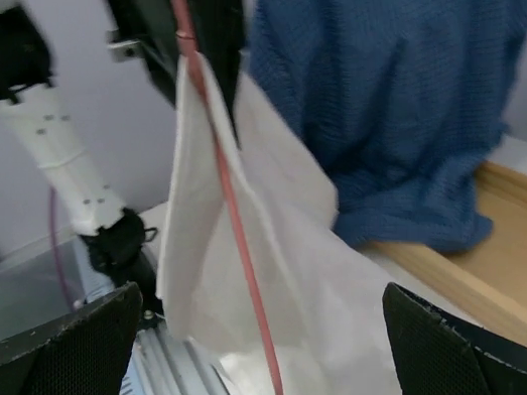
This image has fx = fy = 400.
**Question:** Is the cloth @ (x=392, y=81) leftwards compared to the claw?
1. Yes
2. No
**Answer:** 2

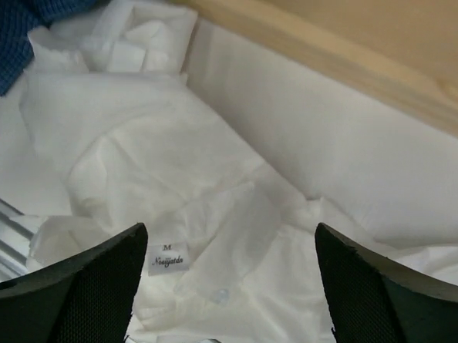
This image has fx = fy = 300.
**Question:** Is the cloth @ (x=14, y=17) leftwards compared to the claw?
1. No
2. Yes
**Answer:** 2

